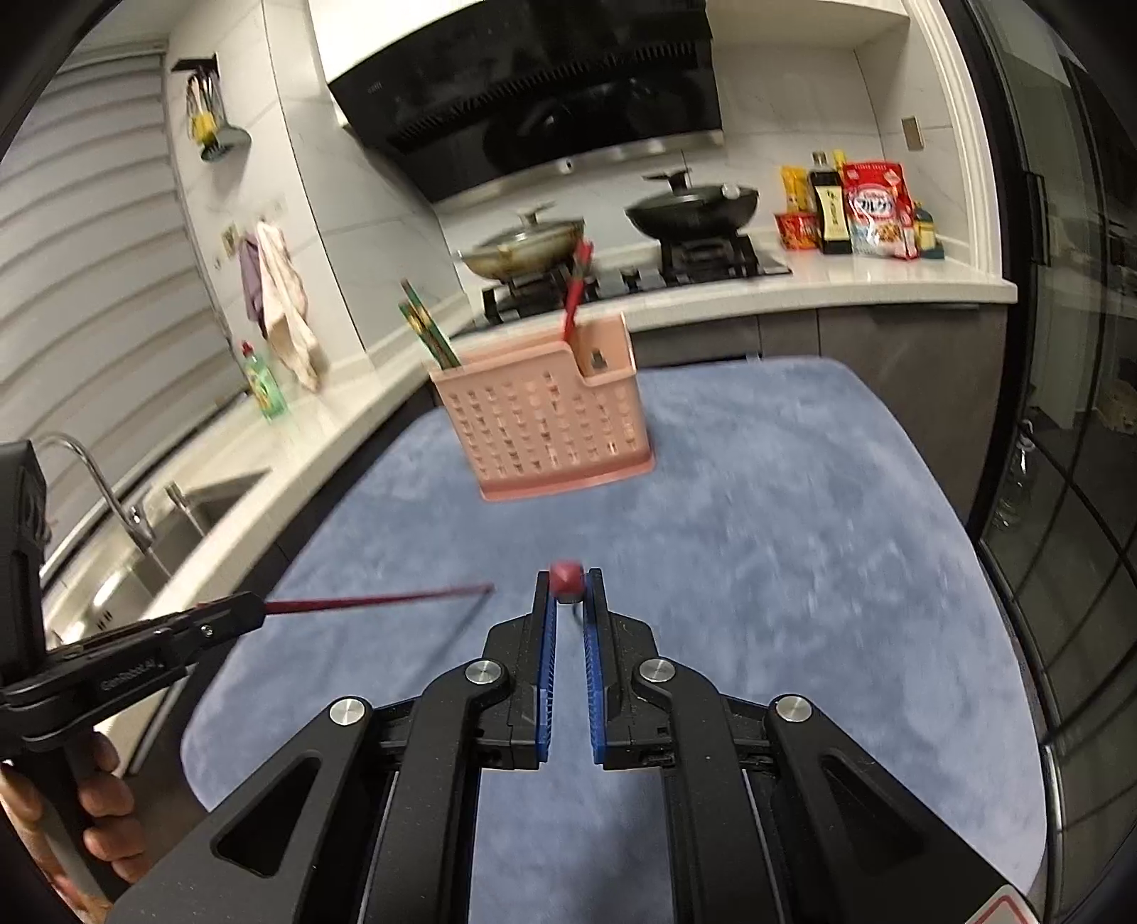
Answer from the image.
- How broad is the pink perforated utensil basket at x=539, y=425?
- 17.7 cm
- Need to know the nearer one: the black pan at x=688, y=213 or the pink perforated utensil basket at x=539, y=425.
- the pink perforated utensil basket
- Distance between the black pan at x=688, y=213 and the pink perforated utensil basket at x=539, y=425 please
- 67.5 cm
